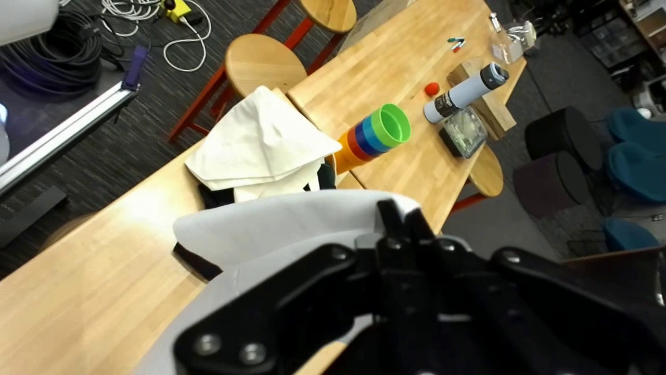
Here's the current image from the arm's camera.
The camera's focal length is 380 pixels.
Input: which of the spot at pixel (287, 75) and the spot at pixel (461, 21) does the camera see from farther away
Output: The spot at pixel (461, 21).
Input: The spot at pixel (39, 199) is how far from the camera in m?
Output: 1.38 metres.
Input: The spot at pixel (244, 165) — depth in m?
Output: 0.68 metres.
